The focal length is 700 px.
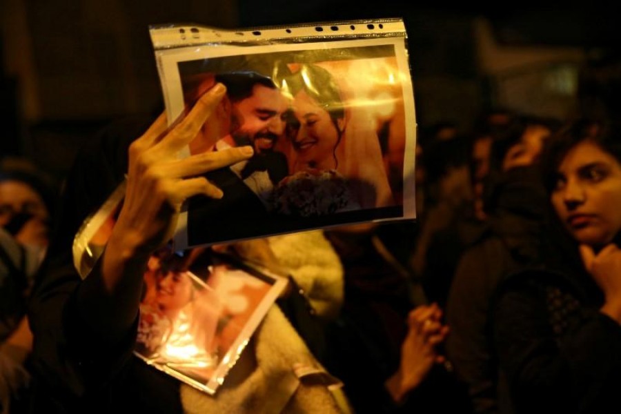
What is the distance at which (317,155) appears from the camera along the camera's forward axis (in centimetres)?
95

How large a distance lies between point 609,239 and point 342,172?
0.85 meters

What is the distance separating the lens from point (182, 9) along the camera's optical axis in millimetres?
4930

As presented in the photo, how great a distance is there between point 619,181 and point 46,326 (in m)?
1.20

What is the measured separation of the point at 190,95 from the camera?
0.90 metres

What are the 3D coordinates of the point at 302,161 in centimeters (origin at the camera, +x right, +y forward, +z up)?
(-1, 94, 6)

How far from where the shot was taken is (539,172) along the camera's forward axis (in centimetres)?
178

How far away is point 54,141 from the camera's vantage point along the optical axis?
5.09 m

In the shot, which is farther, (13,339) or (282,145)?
(13,339)

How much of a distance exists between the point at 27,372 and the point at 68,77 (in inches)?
170

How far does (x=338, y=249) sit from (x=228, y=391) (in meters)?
0.81

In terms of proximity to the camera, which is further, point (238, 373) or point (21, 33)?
point (21, 33)

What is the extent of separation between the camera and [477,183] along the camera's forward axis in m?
2.99

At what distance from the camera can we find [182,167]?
34.0 inches

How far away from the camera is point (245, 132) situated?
928 millimetres

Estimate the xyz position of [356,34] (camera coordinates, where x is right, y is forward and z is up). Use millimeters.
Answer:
(64, 981, 240)

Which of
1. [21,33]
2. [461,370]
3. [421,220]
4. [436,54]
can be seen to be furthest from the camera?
[436,54]

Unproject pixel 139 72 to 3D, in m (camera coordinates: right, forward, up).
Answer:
(-1.31, 5.42, 1.04)

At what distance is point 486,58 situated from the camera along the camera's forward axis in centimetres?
705

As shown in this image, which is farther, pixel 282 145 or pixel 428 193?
pixel 428 193

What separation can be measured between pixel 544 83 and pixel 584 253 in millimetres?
4274

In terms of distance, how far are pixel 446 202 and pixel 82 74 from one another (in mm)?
3219

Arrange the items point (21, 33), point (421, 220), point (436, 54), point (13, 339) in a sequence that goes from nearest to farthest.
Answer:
point (13, 339) < point (421, 220) < point (21, 33) < point (436, 54)
